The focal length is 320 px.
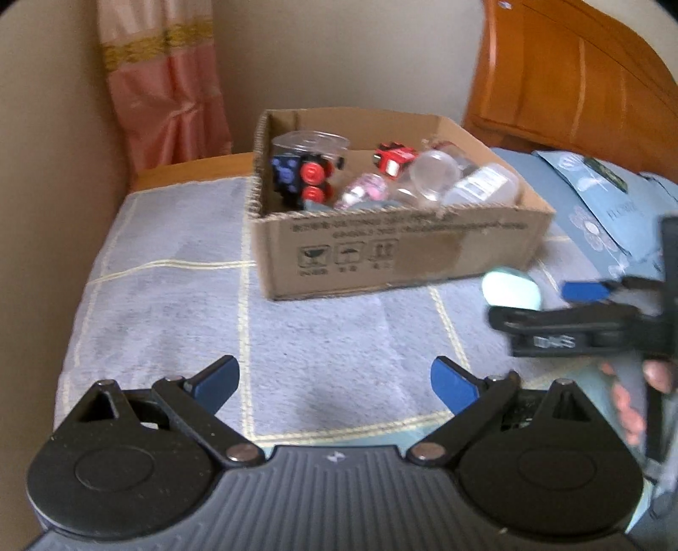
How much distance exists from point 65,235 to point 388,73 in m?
0.89

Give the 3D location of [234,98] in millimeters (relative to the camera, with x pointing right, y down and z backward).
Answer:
(-289, -538, -764)

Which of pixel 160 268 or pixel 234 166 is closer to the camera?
pixel 160 268

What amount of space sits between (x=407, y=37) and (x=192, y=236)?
2.736 feet

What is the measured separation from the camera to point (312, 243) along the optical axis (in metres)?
0.20

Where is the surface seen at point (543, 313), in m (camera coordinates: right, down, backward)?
(0.129, 0.018, -0.165)

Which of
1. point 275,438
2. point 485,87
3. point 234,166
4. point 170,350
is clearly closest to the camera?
point 275,438

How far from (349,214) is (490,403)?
14.0cm

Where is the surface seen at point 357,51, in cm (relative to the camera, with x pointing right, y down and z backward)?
(6.3, -65.0, -70.0)

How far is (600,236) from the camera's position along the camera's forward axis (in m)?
0.53

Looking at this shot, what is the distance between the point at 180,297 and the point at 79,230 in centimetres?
41.6

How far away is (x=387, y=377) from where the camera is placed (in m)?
0.20

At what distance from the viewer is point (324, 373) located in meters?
0.20

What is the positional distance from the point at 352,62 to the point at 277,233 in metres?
0.81

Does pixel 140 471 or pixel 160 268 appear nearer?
pixel 140 471

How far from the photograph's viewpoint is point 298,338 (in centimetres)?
21.6

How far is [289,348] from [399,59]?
885 mm

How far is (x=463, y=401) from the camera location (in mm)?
103

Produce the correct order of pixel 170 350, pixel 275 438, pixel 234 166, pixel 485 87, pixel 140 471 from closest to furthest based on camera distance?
pixel 140 471 < pixel 275 438 < pixel 170 350 < pixel 234 166 < pixel 485 87

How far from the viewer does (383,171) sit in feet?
1.15

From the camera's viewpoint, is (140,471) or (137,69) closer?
(140,471)

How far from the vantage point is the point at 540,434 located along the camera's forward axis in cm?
5.8

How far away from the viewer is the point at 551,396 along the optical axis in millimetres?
75
